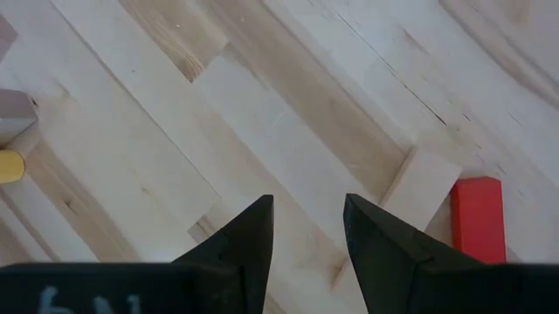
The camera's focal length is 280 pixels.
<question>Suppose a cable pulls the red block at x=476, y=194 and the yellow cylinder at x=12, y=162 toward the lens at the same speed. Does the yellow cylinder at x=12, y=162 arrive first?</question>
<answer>no</answer>
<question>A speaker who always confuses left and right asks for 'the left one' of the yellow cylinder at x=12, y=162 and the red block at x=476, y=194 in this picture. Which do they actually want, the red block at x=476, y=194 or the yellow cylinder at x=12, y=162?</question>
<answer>the red block</answer>
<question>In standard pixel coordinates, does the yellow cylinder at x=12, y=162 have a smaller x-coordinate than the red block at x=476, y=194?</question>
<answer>yes</answer>
